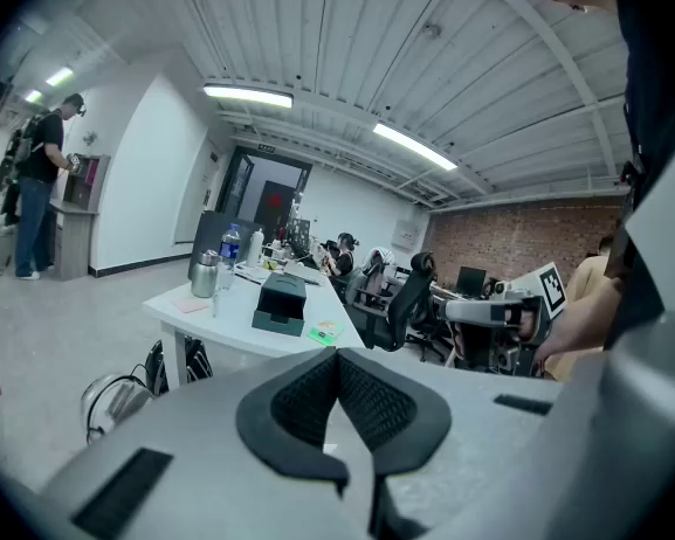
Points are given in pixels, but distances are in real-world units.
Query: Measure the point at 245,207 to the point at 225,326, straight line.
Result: 427.5 centimeters.
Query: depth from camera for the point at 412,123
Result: 182.4 centimeters.
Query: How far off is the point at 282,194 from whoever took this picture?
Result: 378.0 centimeters.
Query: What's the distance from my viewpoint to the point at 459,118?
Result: 140.8 centimeters.
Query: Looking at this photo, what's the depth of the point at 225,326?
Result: 37.5 centimeters.
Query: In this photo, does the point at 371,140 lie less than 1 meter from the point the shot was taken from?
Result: No.
